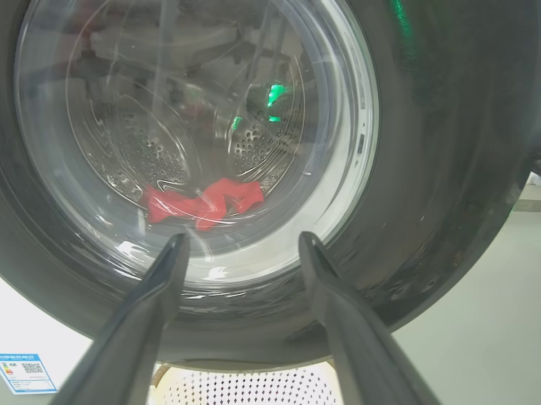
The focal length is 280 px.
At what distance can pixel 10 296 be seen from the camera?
0.301 metres

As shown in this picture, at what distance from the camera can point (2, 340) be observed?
0.332 meters

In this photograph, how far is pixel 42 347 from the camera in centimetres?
35.1

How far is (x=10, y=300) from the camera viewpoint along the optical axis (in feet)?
0.998

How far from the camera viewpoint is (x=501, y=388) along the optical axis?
56.2 cm
